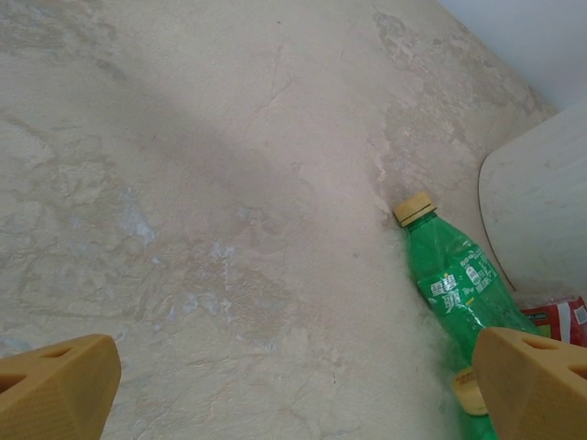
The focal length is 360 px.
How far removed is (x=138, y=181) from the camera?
0.682 ft

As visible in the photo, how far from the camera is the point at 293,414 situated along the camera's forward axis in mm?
208

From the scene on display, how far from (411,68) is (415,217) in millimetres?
213

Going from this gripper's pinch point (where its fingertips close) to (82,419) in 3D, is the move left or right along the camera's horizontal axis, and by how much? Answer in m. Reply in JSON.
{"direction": "left", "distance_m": 0.049}

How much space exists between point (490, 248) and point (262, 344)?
275 mm

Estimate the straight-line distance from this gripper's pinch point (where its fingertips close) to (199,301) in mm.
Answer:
122

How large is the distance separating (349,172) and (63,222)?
0.21 m

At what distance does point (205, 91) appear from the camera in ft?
0.83

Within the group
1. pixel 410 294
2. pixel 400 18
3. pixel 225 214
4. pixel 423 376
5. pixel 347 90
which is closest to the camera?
pixel 225 214

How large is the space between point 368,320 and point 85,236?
0.623 feet

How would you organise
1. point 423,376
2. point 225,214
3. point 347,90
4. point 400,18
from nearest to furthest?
1. point 225,214
2. point 423,376
3. point 347,90
4. point 400,18

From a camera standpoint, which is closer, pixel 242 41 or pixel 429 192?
pixel 242 41

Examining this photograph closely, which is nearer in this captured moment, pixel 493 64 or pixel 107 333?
pixel 107 333

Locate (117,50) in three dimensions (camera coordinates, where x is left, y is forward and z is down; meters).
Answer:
(0.111, 0.229, -0.108)

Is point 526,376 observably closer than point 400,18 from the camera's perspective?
Yes

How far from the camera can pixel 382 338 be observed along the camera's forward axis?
0.26 m

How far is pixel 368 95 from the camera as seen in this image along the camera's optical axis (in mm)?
348

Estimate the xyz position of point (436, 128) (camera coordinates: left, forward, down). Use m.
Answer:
(-0.161, 0.391, -0.098)

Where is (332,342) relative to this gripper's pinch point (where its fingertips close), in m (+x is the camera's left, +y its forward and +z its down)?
(-0.028, 0.143, 0.049)

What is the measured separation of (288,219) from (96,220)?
12.0cm

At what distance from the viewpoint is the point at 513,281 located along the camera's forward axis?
0.36 metres

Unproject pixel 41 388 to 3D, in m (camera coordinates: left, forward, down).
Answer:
(0.049, 0.069, 0.034)

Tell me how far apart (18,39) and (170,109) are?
0.09 m

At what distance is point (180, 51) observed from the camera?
0.25 metres

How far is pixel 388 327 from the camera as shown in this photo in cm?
26.5

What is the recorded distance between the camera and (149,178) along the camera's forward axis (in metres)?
0.21

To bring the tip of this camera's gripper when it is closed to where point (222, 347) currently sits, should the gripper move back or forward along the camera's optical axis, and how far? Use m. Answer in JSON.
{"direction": "forward", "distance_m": 0.107}
